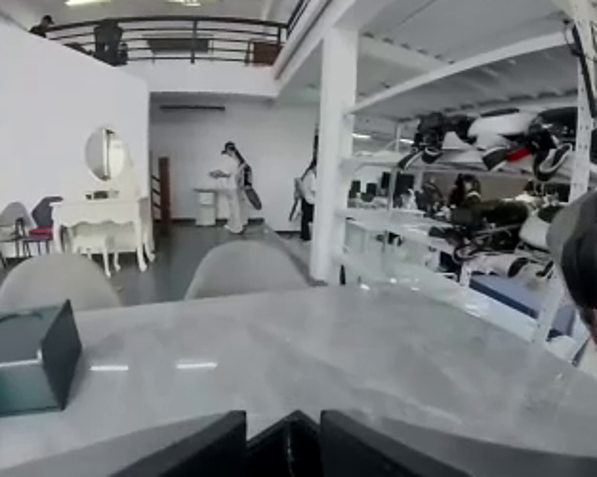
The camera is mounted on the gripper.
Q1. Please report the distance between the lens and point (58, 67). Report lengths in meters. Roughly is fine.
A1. 2.52 m

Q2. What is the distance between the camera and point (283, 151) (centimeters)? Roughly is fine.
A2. 538 cm

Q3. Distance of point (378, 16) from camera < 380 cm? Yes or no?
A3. yes

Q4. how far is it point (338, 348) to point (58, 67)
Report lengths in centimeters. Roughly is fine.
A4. 416 cm

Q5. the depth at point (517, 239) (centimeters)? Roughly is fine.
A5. 110 cm

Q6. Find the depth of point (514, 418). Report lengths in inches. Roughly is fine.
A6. 10 in

